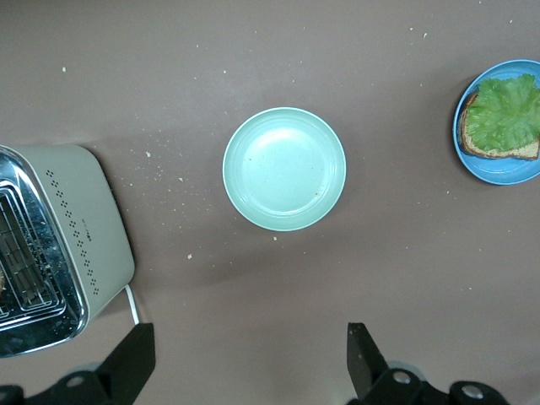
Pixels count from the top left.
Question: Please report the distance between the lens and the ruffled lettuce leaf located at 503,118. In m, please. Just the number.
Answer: 0.514

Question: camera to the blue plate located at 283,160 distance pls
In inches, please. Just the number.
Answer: 21.2

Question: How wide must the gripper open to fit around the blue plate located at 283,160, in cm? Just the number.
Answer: 19.8

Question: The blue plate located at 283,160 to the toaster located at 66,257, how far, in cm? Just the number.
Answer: 33.4

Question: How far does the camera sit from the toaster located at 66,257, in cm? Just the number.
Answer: 37.9

